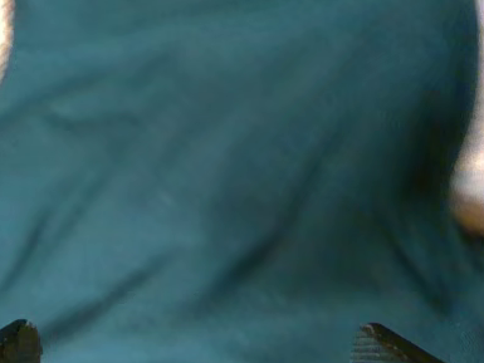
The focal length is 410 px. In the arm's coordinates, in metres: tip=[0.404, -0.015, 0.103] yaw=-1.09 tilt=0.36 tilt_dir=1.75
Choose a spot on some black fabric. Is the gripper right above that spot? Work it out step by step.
Black fabric: pixel (182, 207)
Where the gripper would land: (274, 198)
Error right in the image ~ -0.048 m
Error up in the image ~ -0.011 m
Image right, in the arm's axes = (cos(yaw), sin(yaw)) = (cos(-1.09), sin(-1.09)) = (0.462, -0.887)
Image up, in the arm's axes = (-sin(yaw), cos(yaw)) = (0.887, 0.462)
Move = error right * image right + error up * image up = -0.048 * (0.462, -0.887) + (-0.011) * (0.887, 0.462) = (-0.032, 0.037) m
Target = tip + move = (0.404, -0.015) + (-0.032, 0.037) = (0.372, 0.022) m
Length of the move = sqrt((-0.032)**2 + 0.037**2) = 0.049 m
Lined up (within 0.02 m)? 0.049 >= 0.02, so no
